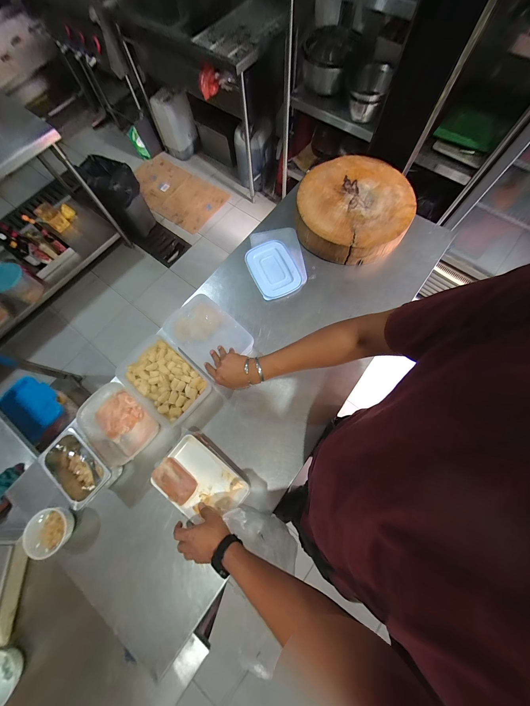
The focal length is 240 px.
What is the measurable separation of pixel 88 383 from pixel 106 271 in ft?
2.85

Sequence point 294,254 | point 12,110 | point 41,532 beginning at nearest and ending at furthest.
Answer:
point 41,532 < point 294,254 < point 12,110

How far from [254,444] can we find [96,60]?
268.7cm

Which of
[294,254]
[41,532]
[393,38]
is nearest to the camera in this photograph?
[41,532]

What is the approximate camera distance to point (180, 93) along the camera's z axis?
1.77m

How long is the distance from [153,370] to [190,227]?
161.9cm

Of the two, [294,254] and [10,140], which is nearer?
[294,254]

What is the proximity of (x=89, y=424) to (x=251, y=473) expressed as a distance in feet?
1.52

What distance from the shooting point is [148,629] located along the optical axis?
1.793ft

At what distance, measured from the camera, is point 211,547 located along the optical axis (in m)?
0.48

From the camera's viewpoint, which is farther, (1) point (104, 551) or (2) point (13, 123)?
(2) point (13, 123)

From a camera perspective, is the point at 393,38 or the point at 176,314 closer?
the point at 176,314

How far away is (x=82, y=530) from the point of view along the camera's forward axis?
61.0 cm

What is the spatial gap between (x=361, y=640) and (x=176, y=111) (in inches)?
111.04

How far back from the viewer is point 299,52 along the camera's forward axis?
1.09 metres

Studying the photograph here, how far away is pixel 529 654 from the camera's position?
142mm

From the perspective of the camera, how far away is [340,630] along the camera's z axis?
13.49 inches

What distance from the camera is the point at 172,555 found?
59.1cm

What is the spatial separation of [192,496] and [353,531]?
436mm

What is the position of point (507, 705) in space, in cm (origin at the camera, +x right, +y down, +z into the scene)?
(14.6, 21.2, 14.4)

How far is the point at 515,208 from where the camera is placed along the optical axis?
3.538 feet

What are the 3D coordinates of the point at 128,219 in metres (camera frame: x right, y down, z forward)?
(-0.961, -0.941, 1.687)

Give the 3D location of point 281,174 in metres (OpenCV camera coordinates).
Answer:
(0.116, -1.294, 1.729)
